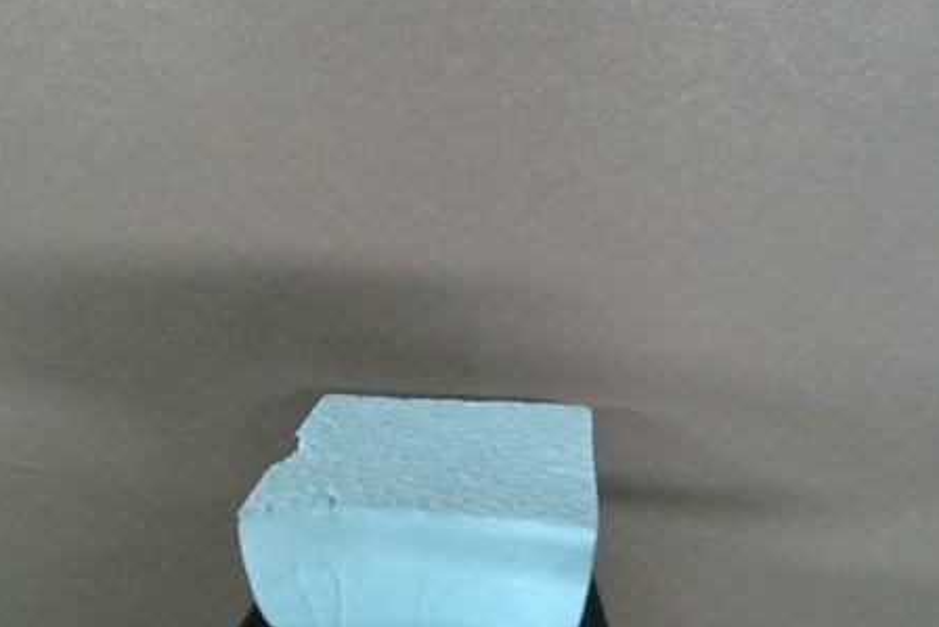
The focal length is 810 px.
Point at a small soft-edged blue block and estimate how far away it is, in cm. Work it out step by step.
Location: (418, 546)
Edge pixels: (265, 613), (581, 613)
Apparent size = 581 - 265 = 316 px
Real size ~ 4.8 cm
Distance from the camera = focal length * real size / apparent size = 810 * 4.8 / 316 = 12.3 cm
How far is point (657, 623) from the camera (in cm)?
20.7
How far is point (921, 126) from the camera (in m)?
0.178
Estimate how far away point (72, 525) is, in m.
0.211
